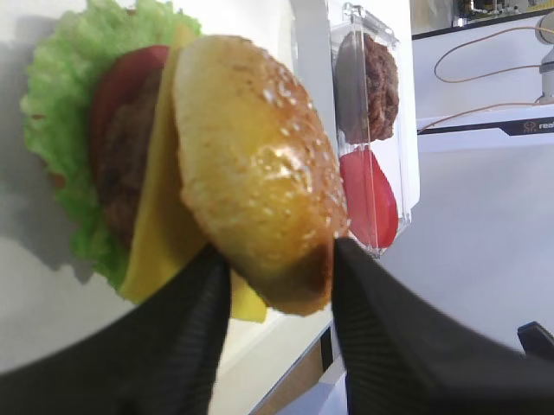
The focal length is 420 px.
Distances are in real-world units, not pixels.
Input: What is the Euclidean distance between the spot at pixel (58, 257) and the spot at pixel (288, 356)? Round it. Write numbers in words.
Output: Sixteen centimetres.
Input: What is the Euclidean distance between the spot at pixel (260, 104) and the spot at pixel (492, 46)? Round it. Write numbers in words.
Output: One hundred forty centimetres.
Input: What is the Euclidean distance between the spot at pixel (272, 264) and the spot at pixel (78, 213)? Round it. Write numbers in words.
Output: Seven centimetres.
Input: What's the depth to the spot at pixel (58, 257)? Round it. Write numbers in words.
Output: Fifteen centimetres.
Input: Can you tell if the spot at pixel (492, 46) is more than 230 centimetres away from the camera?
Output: Nope.
